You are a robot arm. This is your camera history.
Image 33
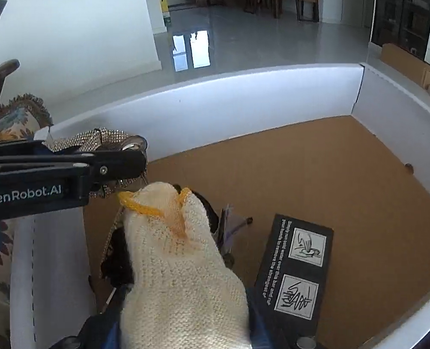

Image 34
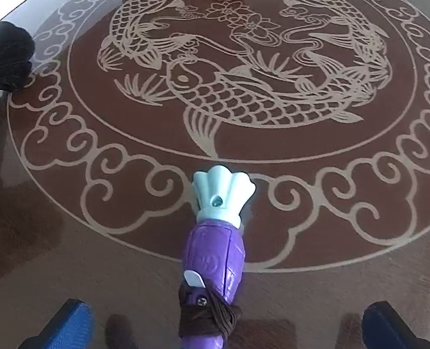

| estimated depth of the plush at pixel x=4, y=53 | 0.178m |
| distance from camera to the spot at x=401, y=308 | 0.111m |
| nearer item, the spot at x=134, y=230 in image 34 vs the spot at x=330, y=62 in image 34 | the spot at x=134, y=230 in image 34 |
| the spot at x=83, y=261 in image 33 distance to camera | 0.218m |
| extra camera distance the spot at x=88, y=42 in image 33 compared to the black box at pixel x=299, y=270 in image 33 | 1.270m |
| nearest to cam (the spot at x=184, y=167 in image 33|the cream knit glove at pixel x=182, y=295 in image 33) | the cream knit glove at pixel x=182, y=295 in image 33 |
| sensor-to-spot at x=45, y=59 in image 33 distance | 1.372m |
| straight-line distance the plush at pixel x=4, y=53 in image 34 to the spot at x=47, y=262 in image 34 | 0.151m |
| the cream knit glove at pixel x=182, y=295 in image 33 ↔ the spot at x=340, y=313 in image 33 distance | 0.168m |
